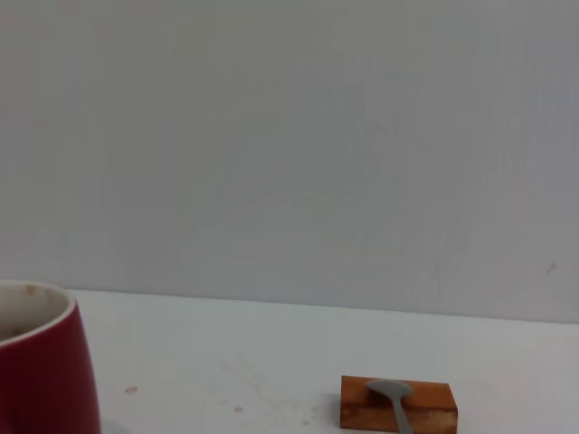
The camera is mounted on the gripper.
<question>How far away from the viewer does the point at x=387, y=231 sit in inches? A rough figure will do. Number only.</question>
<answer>18</answer>
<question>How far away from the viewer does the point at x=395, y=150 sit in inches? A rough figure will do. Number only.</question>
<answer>17</answer>
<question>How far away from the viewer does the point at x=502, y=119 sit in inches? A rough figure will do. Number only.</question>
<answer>16</answer>
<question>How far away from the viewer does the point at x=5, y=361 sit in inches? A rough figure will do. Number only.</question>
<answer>7</answer>
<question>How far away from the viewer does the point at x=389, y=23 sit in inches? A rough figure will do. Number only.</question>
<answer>16</answer>
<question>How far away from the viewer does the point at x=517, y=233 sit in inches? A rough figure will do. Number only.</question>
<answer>17</answer>
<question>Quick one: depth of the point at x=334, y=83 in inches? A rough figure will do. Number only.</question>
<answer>16</answer>
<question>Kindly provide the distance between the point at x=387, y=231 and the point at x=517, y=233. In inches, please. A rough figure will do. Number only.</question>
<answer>4</answer>
